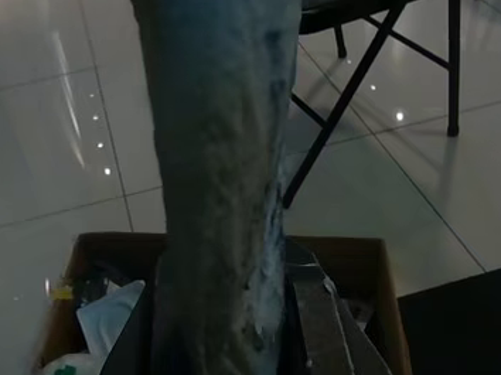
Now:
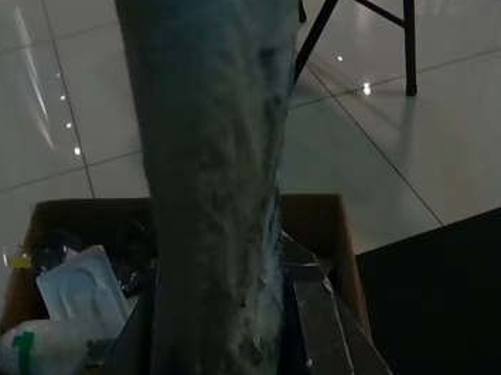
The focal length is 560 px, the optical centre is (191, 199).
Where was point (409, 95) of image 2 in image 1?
[451, 136]
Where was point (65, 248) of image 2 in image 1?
[106, 281]
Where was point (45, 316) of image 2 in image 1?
[85, 350]
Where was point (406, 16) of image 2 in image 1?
[451, 58]
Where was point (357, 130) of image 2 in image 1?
[397, 170]
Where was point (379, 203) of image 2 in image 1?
[420, 245]
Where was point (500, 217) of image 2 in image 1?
out of view
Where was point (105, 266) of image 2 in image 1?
hidden
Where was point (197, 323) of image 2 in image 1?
on the gripper
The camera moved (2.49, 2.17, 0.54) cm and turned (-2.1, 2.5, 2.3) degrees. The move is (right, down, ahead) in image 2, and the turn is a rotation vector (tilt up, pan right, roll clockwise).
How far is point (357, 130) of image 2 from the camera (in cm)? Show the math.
Match in image 1: (397, 170)
Lens distortion: small
Corrected for the turn = (397, 170) rotated by (2.1, -2.5, -2.3) degrees = (369, 142)
Disparity in x = 369 - 357 = 12 px
Pixels from centre = 369 - 191 = 178 px
Depth = (focal length · move right - pixels from centre · move ahead) / disparity = (560 · 2.49 - 178 · 0.54) / 12 = (1394.4 - 96.12) / 12 = 1298.28 / 12 = 108.2 cm
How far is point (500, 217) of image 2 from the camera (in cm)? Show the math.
Match in image 1: out of view, so can't triangulate
Estimated depth ≈ 88.4 cm
